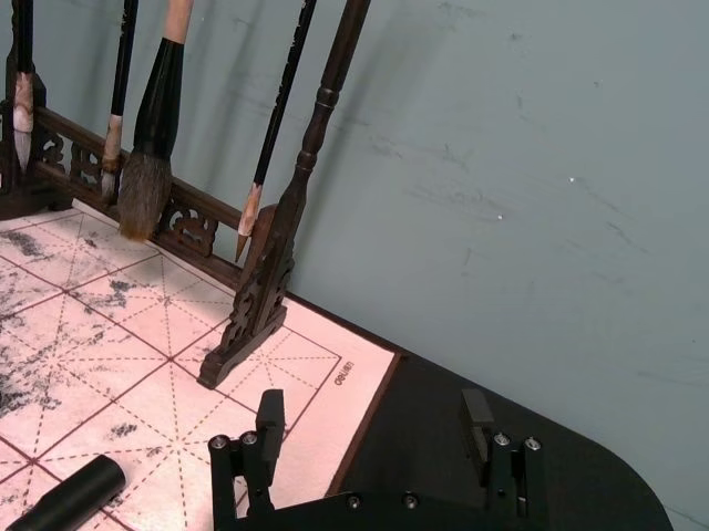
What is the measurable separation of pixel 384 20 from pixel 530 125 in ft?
0.47

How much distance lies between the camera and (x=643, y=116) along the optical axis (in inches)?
12.69

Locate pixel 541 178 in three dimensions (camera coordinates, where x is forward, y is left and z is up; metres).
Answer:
(0.357, -0.156, 0.071)

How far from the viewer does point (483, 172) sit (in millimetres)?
368

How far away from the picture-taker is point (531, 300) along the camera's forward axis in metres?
0.39

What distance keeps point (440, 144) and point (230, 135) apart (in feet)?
0.64

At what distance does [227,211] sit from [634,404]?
39.6 centimetres

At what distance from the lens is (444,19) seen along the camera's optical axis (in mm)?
336

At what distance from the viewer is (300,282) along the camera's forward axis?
450 mm

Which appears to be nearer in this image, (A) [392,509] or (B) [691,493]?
(A) [392,509]

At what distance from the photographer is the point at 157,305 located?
35.3cm

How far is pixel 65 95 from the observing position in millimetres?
437

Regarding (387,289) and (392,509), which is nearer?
(392,509)

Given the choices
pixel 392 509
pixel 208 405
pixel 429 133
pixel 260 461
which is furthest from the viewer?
pixel 429 133

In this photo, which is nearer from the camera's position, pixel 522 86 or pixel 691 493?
pixel 522 86

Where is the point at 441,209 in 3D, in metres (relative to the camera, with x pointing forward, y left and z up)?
(0.387, -0.080, 0.050)

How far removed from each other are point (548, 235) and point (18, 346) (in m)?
0.40

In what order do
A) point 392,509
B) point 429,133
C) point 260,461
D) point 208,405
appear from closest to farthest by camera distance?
point 392,509
point 260,461
point 208,405
point 429,133

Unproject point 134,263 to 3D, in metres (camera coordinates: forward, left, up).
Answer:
(0.388, 0.194, 0.001)

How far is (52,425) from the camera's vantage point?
0.24m

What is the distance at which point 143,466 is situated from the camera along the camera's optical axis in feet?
0.79

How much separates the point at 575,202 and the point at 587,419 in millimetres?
214

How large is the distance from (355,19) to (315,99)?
14.5 cm
